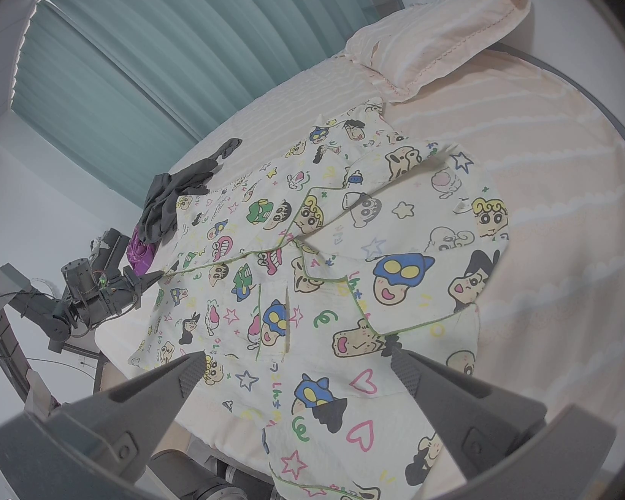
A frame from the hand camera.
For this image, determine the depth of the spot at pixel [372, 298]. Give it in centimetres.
16.5cm
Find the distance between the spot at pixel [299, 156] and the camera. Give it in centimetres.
33.5cm
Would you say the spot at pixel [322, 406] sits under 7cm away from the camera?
no
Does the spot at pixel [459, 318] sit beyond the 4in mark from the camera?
yes
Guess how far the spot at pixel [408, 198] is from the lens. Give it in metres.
0.201m
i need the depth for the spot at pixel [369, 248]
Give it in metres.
0.195m
